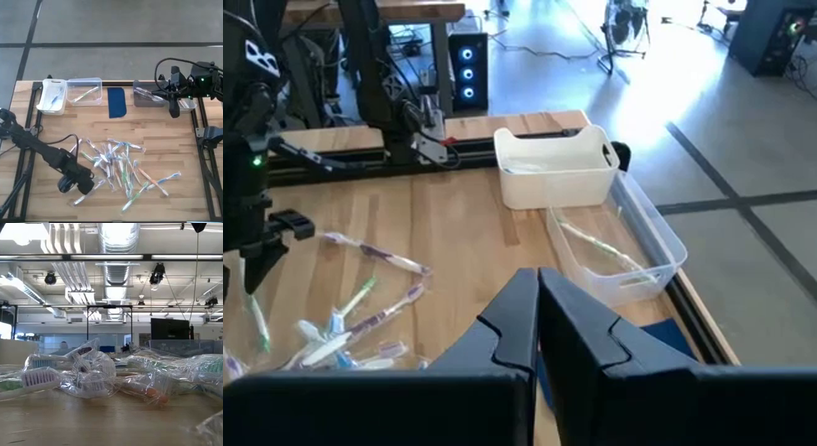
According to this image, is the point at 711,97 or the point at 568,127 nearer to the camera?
the point at 568,127

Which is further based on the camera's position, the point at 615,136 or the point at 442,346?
the point at 615,136

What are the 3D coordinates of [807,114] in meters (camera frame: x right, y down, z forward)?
(1.897, -0.714, 2.697)

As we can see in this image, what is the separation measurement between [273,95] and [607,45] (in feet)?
10.11

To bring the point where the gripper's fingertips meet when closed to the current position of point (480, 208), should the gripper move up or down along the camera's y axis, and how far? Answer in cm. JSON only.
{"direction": "up", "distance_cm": 4.2}

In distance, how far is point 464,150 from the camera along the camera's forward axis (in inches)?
30.50

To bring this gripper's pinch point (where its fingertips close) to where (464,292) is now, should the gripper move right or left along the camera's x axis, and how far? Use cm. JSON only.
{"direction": "left", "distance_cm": 8.3}

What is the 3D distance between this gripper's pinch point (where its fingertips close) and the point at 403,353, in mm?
425

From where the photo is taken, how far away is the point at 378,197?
0.69m

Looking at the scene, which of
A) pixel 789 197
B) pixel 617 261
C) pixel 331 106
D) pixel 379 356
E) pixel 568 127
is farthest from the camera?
pixel 789 197

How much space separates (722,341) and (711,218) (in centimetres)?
157.2

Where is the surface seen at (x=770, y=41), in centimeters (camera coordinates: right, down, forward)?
(179.1, -129.6, 290.9)

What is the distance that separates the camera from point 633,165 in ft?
7.26

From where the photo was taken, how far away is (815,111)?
272.6 centimetres

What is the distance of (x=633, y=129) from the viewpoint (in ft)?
8.19

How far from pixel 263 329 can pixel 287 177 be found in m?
0.31

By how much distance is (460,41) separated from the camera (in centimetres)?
225.7

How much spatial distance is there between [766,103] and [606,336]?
331.5 centimetres

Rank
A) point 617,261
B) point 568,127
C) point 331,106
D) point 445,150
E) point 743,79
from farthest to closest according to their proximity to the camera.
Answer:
point 743,79
point 331,106
point 568,127
point 445,150
point 617,261

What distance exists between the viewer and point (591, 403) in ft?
0.22

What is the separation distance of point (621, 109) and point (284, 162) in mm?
2339

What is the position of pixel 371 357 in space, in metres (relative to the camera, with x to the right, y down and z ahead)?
(-0.177, 0.161, 0.476)

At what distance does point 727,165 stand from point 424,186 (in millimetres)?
2030

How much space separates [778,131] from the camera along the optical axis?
253.1 centimetres

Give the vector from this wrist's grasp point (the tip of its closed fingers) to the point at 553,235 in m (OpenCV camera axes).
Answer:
(0.044, 0.001, 0.524)

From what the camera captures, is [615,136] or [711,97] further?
[711,97]

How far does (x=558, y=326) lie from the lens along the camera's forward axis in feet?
0.28
